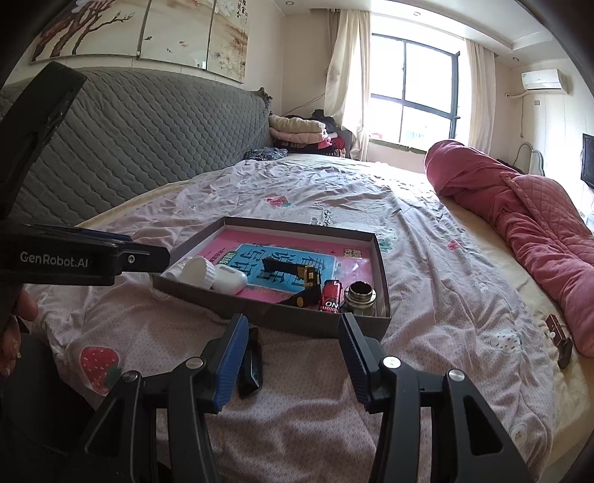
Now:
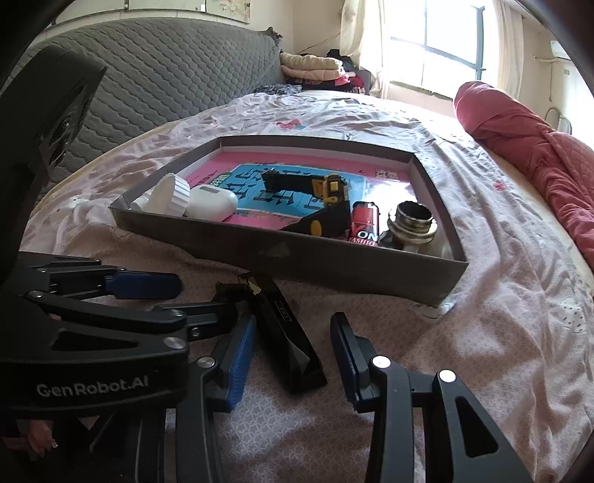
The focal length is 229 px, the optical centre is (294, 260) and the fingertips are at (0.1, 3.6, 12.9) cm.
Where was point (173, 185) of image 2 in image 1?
[205, 267]
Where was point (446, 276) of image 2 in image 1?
[378, 326]
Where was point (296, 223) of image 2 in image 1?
[287, 299]
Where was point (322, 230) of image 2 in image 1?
[303, 302]
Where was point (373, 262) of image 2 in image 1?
[332, 321]
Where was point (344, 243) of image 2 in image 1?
[316, 311]
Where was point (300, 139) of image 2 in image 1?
[287, 224]
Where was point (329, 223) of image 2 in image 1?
[308, 298]
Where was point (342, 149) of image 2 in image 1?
[319, 233]
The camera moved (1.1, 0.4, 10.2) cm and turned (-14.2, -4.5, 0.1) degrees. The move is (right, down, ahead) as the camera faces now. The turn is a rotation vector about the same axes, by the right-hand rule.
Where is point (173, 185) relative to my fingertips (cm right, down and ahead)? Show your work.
Same point in image 1: (205, 267)
Lens distortion: too large to triangulate
Depth by eye ~ 16.1 cm
Right of the camera ~ -9.9 cm
Down from the camera ~ -6.1 cm
Offset = (right, down, depth) - fingertips = (-9.9, -6.1, 16.1) - (0.1, 3.6, 12.9) = (-10.0, -9.7, 3.2) cm
Is that point where the fingertips would close? no
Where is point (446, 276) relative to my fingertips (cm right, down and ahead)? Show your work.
Same point in image 1: (378, 326)
Lens distortion: too large to triangulate
Depth by eye ~ 11.2 cm
Right of the camera ~ 8.9 cm
Down from the camera ~ 1.0 cm
Offset = (right, down, depth) - fingertips = (8.9, 1.0, 11.2) - (0.1, 3.6, 12.9) = (8.8, -2.6, -1.7) cm
Is that point where the fingertips would close? no
